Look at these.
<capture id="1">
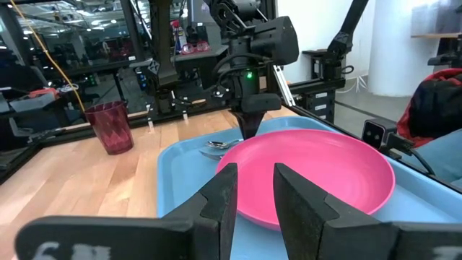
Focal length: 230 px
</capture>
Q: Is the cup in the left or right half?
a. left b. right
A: a. left
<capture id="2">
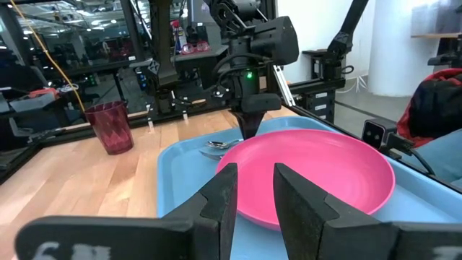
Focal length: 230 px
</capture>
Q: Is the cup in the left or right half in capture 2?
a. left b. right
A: a. left
